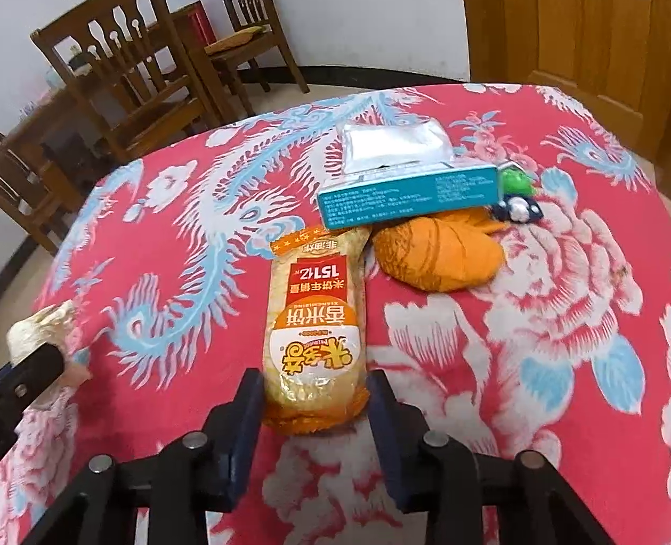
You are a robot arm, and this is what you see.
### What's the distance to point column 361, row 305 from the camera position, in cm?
Approximately 14.2 cm.

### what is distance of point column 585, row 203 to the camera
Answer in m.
Approximately 0.164 m.

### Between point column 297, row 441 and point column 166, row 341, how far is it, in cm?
Approximately 10.1 cm.

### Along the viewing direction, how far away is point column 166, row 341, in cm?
Approximately 17.1 cm.

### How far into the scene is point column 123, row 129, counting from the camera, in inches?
Approximately 31.8 in.

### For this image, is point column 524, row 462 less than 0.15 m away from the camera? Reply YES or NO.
YES.

